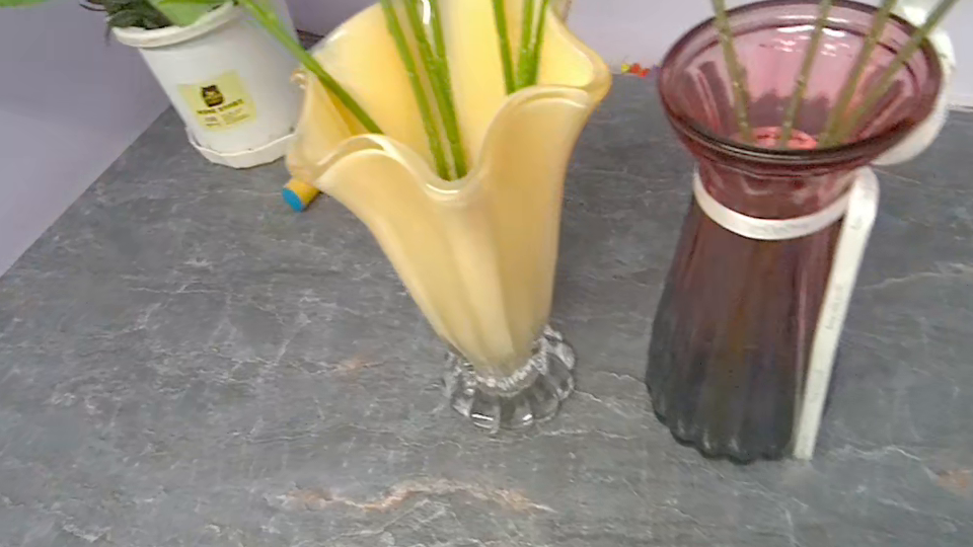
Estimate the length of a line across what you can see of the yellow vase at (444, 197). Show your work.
Actual size ≈ 12.6 cm
Edge pixels: (299, 179), (559, 212)
Size in the image = √((559 - 299)² + (212 - 179)²) = 262 px
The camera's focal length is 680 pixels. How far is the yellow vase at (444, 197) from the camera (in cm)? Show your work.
Distance from the camera = focal length · actual size / size in the image = 680 · 12.6 / 262 = 32.7 cm
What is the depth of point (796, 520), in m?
0.381
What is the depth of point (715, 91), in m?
0.298
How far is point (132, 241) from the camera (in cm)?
66.2
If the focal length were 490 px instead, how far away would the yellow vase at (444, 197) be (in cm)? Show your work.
Distance from the camera = focal length · actual size / size in the image = 490 · 12.6 / 262 = 23.6 cm
